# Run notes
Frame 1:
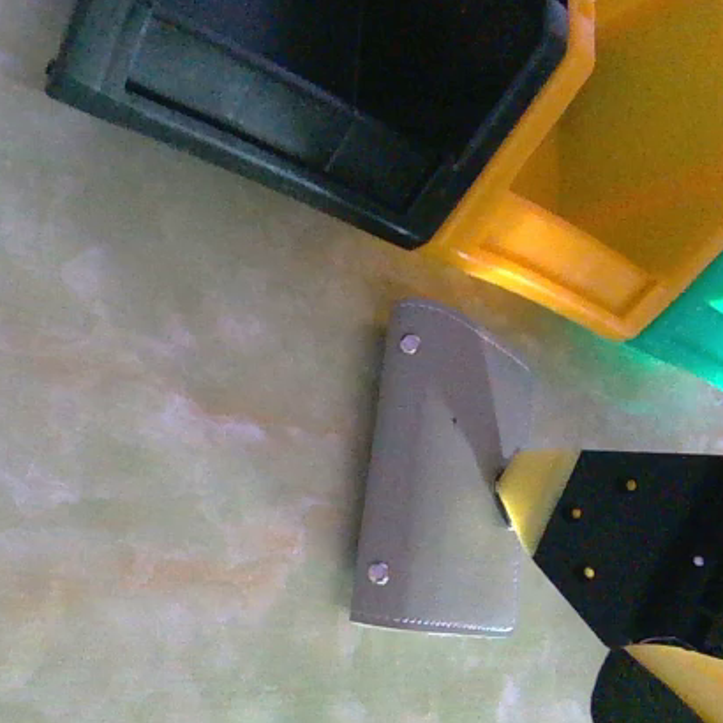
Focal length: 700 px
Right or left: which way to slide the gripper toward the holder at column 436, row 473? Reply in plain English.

Right, no doubt.

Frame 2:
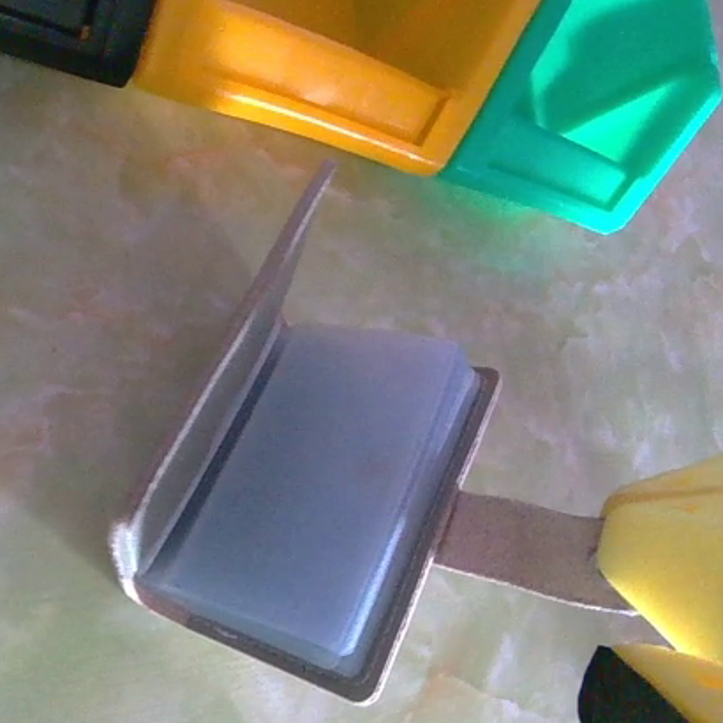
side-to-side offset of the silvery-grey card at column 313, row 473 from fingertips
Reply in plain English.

That's 0.012 m right.

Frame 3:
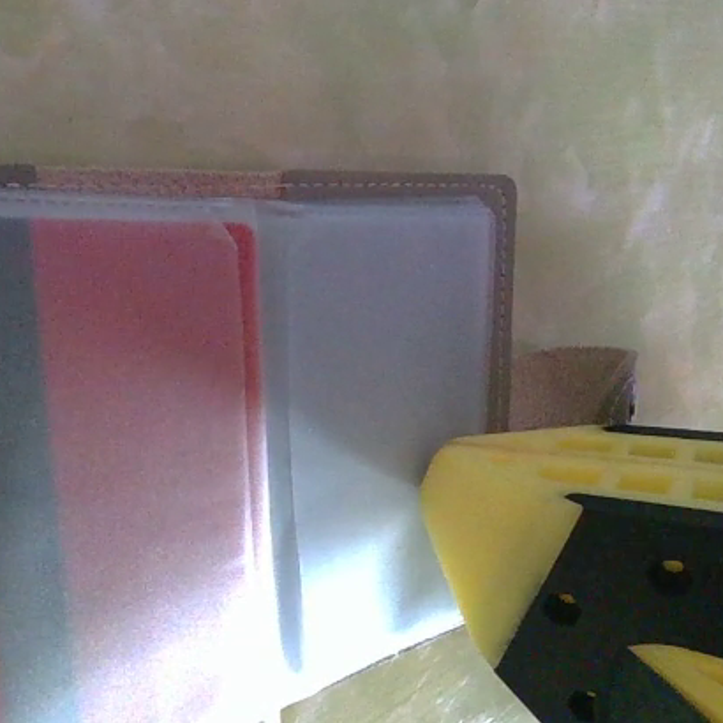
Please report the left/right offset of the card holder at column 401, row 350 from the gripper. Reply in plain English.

My estimate is 0.026 m right.

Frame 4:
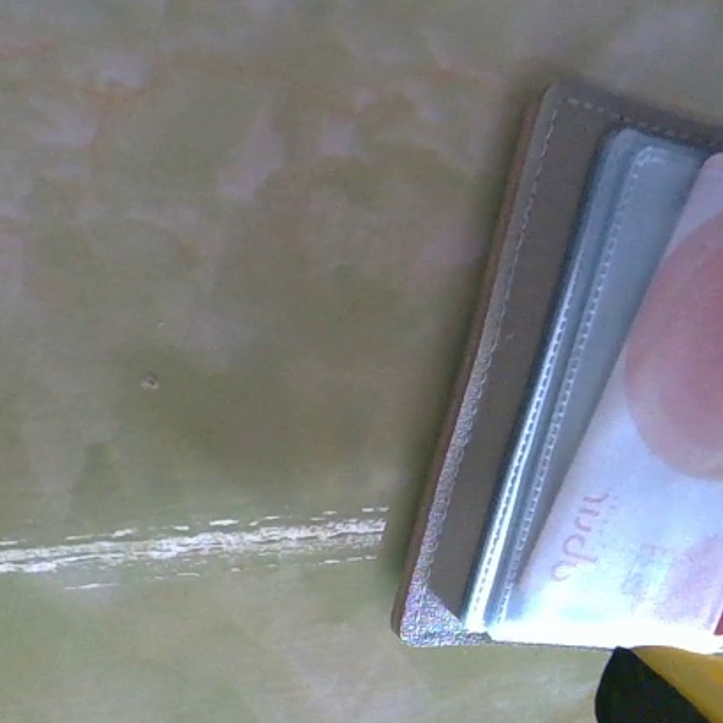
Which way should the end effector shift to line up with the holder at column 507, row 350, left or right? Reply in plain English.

From what I can see, right.

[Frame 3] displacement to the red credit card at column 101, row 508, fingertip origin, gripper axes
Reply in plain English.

You'd move 0.025 m left, 0.009 m up and 0.016 m forward.

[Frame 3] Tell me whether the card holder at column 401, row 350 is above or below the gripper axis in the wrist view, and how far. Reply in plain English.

0.017 m up in the wrist view.

